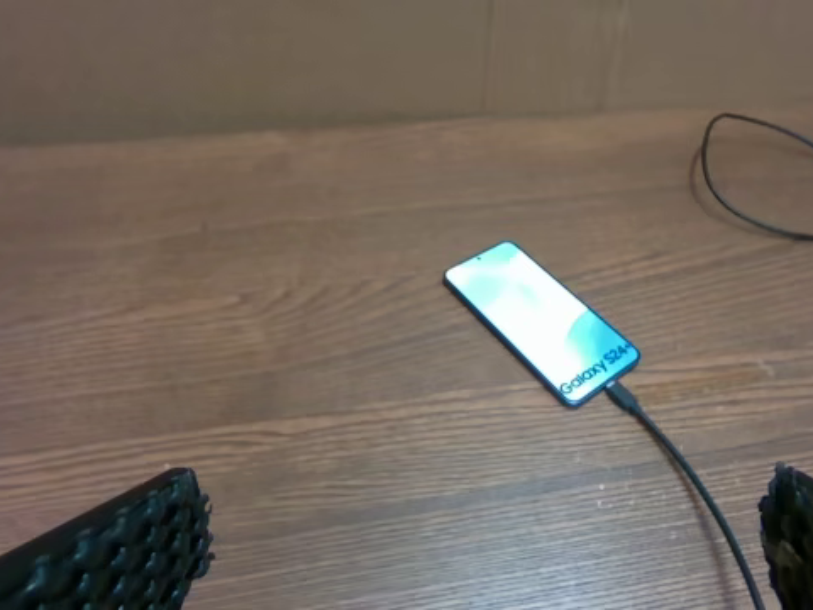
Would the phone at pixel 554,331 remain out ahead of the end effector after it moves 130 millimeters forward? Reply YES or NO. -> YES
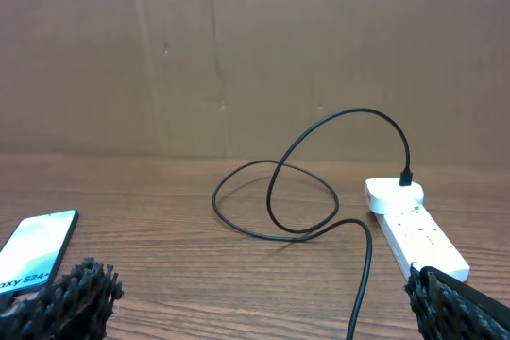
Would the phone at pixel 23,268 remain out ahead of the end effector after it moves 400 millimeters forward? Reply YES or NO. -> NO
